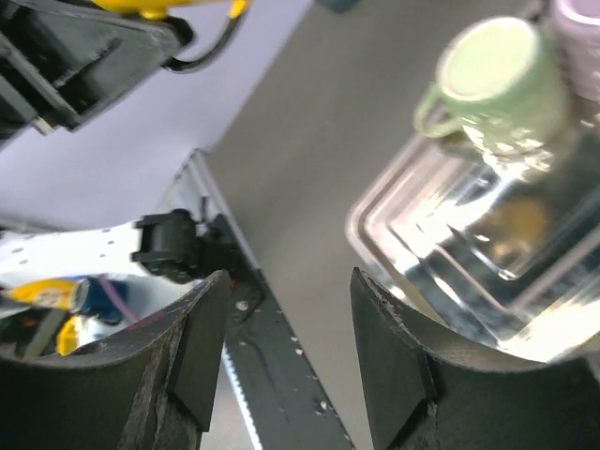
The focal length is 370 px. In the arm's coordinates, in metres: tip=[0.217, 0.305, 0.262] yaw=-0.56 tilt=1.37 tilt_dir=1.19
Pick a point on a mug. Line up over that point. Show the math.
Mug: at (501, 88)
Spot straight below the gripper: (479, 339)
Error right in the picture ≈ 0.078 m
Error up in the picture ≈ 0.164 m
Picture right, in the arm's axes = (cos(yaw), sin(yaw)) = (cos(-0.56), sin(-0.56)) = (0.847, -0.531)
Picture up, in the arm's axes = (-sin(yaw), cos(yaw)) = (0.531, 0.847)
Move = error right × picture right + error up × picture up = 0.078 × (0.847, -0.531) + 0.164 × (0.531, 0.847) = (0.153, 0.097) m
Goal = tip + move = (0.217, 0.305) + (0.153, 0.097) = (0.370, 0.402) m
Length of the move = √(0.153² + 0.097²) = 0.181 m
Lined up already (within 0.02 m)? 0.181 ≥ 0.02, so no
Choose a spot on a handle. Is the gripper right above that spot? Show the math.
Handle: at (442, 128)
Spot straight below the gripper: (479, 339)
Error right in the picture ≈ 0.011 m, after correcting for the viewing angle (in raw pixels, the point is left of the landing spot)
Error up in the picture ≈ 0.210 m
Picture right, in the arm's axes = (cos(yaw), sin(yaw)) = (cos(-0.56), sin(-0.56)) = (0.847, -0.531)
Picture up, in the arm's axes = (-sin(yaw), cos(yaw)) = (0.531, 0.847)
Move = error right × picture right + error up × picture up = 0.011 × (0.847, -0.531) + 0.210 × (0.531, 0.847) = (0.121, 0.172) m
Goal = tip + move = (0.217, 0.305) + (0.121, 0.172) = (0.338, 0.477) m
Length of the move = √(0.121² + 0.172²) = 0.210 m
Lined up (within 0.02 m)? 0.210 ≥ 0.02, so no
